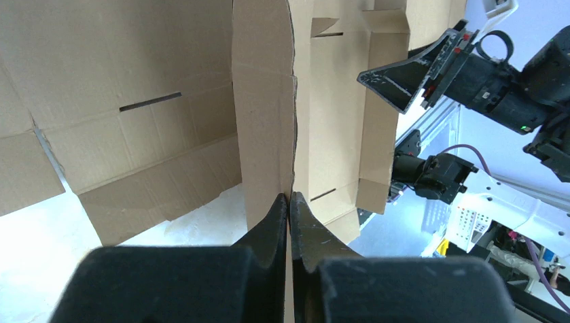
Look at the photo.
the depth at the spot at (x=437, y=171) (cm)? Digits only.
53.8
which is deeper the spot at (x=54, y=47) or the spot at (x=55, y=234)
spot at (x=55, y=234)
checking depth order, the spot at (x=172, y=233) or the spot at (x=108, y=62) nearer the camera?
spot at (x=108, y=62)
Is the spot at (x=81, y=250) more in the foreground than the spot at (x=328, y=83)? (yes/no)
yes
